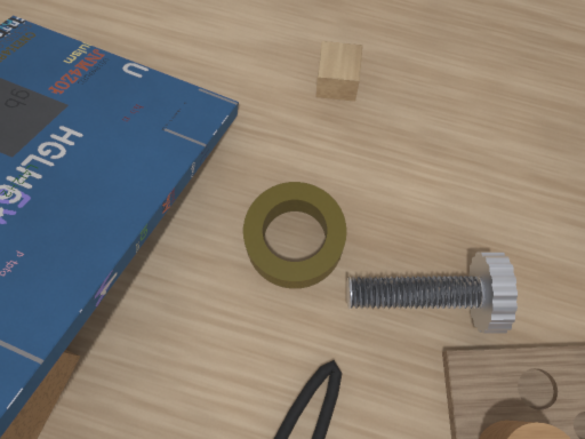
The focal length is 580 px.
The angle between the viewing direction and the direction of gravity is 17°.
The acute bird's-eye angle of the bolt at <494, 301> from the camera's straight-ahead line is 90°.
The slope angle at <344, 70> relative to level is 0°.
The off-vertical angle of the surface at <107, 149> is 66°.
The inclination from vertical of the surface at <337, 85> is 1°.
